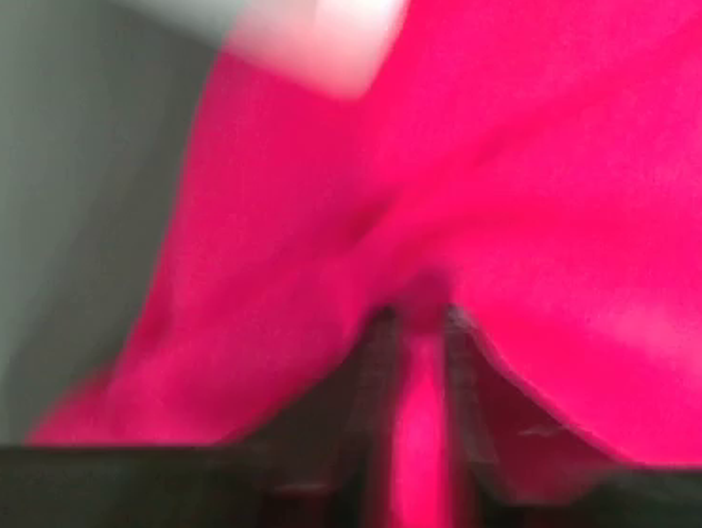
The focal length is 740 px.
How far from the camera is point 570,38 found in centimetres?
12.8

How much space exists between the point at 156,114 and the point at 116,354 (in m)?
0.049

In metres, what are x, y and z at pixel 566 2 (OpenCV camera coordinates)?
(0.038, -0.046, 0.126)

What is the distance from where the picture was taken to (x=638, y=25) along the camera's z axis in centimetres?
12.8

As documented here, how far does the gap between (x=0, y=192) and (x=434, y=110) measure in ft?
0.255

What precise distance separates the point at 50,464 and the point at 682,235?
13.2 cm

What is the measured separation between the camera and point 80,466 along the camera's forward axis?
0.117 ft

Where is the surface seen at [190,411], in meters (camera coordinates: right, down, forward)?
(-0.030, 0.028, 0.144)

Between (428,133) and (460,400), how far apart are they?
0.055 metres

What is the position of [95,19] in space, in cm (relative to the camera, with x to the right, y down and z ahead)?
(-4.2, -4.1, 12.4)

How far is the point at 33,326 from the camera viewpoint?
146 millimetres

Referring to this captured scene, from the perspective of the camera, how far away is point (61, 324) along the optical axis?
14.6 centimetres

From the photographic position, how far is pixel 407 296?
0.139 m

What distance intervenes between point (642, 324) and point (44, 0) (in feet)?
0.405

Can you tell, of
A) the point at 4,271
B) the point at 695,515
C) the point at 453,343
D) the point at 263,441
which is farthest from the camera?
the point at 4,271

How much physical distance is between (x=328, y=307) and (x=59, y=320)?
0.170ft

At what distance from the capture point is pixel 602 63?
0.130 metres

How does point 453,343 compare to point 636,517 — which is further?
point 453,343

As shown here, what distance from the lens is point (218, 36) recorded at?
0.418 feet

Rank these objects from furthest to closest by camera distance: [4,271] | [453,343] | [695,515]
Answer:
[4,271] → [453,343] → [695,515]

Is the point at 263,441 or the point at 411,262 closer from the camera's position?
the point at 263,441

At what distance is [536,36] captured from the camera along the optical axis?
127 mm

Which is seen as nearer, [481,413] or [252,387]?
[481,413]
